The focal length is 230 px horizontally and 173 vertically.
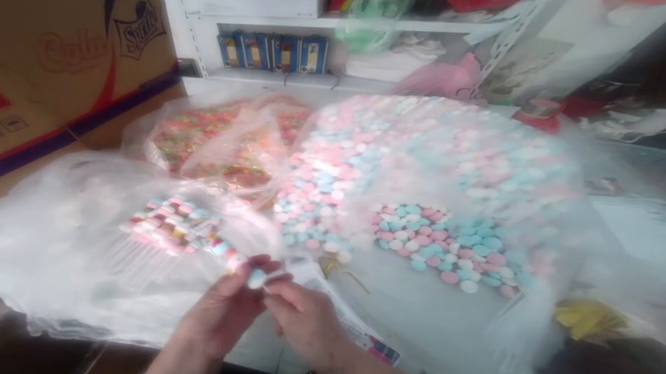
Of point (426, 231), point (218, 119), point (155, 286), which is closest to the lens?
point (155, 286)

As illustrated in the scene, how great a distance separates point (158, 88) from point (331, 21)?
2.295 feet

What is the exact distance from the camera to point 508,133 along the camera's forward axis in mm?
527

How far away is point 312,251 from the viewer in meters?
0.451

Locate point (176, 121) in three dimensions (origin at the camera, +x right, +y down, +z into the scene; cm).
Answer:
(-42.8, -23.7, 55.2)

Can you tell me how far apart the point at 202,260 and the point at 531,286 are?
0.585 meters

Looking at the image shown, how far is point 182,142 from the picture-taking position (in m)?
0.537

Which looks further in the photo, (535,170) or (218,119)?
(218,119)

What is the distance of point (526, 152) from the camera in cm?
51.8

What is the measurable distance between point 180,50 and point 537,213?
1.815 meters

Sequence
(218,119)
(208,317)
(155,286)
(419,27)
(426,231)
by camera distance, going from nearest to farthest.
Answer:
(208,317), (155,286), (426,231), (218,119), (419,27)

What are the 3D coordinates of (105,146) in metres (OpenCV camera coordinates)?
(-0.580, -0.136, 0.484)

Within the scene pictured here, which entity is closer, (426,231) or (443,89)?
(426,231)

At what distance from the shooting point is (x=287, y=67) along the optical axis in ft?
3.600

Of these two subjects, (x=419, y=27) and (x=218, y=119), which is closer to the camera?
(x=218, y=119)

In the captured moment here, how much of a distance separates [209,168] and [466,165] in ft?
1.921

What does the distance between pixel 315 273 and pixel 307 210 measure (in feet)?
0.499

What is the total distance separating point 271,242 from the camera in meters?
0.446

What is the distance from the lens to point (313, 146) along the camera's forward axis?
53.4 centimetres

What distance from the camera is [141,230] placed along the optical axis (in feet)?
1.210

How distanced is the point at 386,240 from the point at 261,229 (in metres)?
0.249

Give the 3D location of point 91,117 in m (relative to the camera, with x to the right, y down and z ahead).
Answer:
(-0.546, -0.207, 0.418)

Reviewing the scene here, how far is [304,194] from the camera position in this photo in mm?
491
